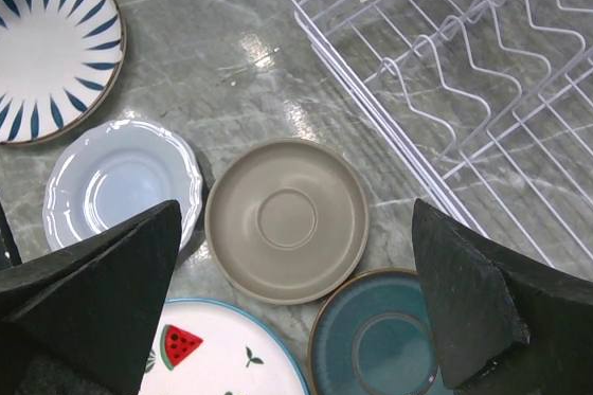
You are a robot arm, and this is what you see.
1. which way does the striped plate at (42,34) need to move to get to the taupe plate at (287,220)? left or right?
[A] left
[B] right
[B]
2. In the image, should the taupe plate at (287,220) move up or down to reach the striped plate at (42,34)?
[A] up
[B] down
[A]
